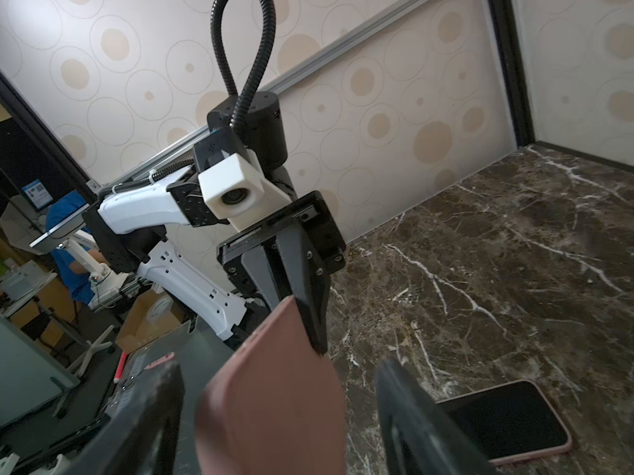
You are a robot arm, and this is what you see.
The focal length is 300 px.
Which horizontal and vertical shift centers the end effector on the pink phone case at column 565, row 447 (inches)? 12.3 inches right, 11.1 inches down
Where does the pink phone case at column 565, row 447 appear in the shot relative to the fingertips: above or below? below
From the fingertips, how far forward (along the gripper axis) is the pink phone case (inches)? 4.5 inches
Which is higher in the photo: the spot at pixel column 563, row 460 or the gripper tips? the gripper tips
